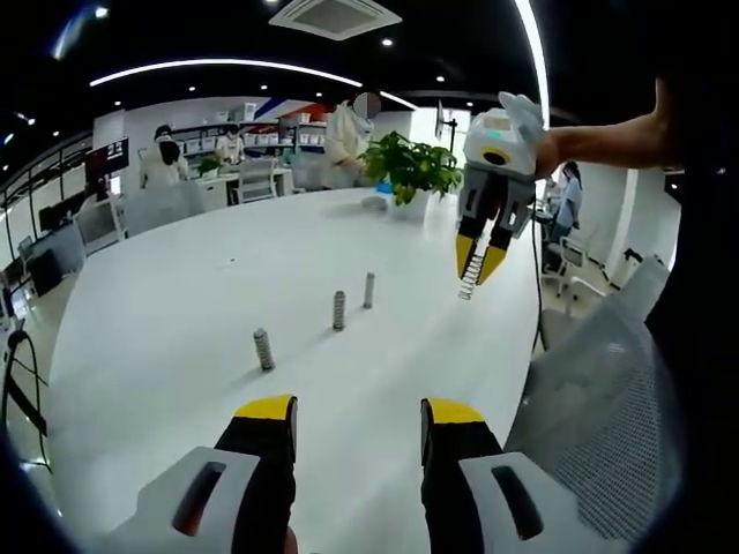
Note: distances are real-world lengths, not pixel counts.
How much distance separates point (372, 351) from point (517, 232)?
226 millimetres

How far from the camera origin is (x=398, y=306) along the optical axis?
0.401m

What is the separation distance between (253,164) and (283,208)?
2.208 m

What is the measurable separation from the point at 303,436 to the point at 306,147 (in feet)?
18.782

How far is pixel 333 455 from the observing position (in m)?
0.185

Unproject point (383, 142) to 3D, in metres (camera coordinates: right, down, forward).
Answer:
(0.080, -0.555, 0.815)

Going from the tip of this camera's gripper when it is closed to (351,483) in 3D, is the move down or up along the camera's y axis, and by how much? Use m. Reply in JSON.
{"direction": "down", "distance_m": 0.111}

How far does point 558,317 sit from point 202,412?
4.263 feet

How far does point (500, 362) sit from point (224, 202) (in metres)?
3.033

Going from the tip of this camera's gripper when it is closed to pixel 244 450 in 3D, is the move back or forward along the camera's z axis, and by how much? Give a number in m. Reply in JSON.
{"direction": "back", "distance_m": 0.057}

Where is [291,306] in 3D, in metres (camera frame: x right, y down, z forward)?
(-0.114, 0.030, 0.378)

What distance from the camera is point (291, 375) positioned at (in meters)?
0.262

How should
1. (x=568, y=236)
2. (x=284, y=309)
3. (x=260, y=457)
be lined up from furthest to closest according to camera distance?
1. (x=568, y=236)
2. (x=284, y=309)
3. (x=260, y=457)

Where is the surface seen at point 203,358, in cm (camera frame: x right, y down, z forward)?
(-20.7, 9.2, 25.9)

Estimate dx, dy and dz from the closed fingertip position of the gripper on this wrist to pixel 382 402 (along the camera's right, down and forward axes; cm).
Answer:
(1.8, 6.5, 12.7)

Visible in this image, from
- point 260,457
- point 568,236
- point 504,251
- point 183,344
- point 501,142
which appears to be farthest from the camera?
point 568,236

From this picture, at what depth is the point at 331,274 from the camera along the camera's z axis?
482 mm

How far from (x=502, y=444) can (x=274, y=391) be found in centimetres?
25.7

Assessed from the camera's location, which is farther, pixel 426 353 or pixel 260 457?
pixel 426 353

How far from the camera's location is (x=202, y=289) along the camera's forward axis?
0.394 m

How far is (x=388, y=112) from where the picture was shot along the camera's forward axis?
5.336 meters

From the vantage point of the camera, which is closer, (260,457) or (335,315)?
(260,457)

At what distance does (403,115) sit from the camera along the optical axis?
17.051 ft

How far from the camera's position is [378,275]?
49.0 cm

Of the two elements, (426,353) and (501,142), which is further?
(426,353)

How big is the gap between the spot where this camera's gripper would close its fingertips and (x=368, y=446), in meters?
0.122

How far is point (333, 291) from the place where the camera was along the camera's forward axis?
0.426 meters
